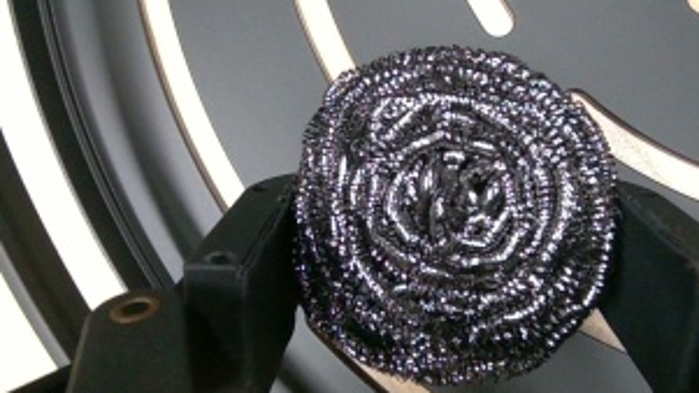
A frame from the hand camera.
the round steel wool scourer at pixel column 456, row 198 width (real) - 4.5 centimeters
